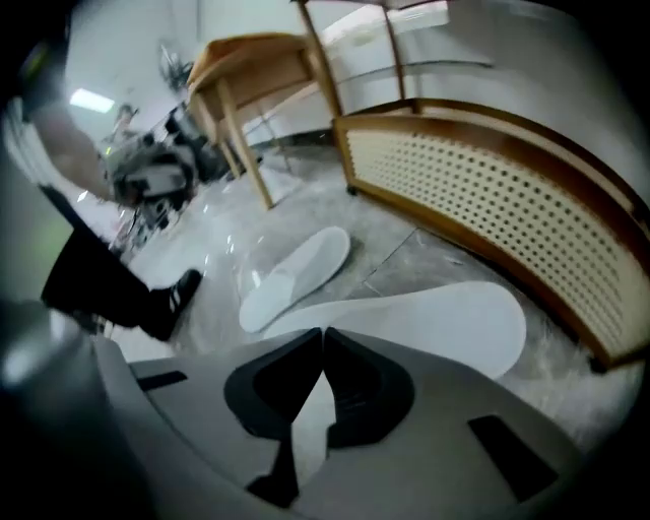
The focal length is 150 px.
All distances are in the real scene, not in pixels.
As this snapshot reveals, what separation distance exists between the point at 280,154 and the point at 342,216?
1.066m

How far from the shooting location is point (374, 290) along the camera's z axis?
0.233 m

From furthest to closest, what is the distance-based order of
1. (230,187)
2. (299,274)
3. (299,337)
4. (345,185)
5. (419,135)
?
(230,187) > (345,185) > (299,274) > (419,135) > (299,337)

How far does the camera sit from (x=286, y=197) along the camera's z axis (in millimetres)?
521

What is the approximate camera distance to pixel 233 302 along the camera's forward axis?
32.0 centimetres

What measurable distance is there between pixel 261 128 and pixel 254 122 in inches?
6.07

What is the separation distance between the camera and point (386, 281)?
234mm

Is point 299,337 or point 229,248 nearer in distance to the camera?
point 299,337

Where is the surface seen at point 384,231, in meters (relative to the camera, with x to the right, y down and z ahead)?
(0.118, -0.055, 0.293)

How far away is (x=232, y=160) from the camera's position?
0.951 metres

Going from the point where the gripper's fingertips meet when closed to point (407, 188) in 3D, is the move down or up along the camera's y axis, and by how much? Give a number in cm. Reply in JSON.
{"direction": "up", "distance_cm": 16.6}

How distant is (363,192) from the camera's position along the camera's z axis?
1.124ft

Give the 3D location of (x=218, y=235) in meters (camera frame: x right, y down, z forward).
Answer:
(-0.438, -0.097, 0.558)

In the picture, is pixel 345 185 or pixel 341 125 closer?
pixel 341 125

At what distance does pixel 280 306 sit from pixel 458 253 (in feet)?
1.082

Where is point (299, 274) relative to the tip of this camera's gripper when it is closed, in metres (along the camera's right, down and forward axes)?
(-0.044, -0.021, 0.191)

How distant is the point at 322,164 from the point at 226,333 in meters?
0.697

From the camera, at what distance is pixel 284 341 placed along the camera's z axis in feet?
0.283

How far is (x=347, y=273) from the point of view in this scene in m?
0.266

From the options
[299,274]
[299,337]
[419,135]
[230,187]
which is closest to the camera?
[299,337]

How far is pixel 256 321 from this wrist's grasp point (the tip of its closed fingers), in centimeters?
21.8

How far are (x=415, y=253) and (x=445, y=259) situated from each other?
0.051 m

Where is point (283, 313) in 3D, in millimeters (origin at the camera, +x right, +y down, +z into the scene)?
(-74, 99, 263)

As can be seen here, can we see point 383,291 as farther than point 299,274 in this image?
No

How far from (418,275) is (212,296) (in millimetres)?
480

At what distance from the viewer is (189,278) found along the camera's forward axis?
38.9 centimetres

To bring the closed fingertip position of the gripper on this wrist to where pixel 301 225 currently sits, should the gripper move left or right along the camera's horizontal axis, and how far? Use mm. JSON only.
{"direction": "left", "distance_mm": 55}
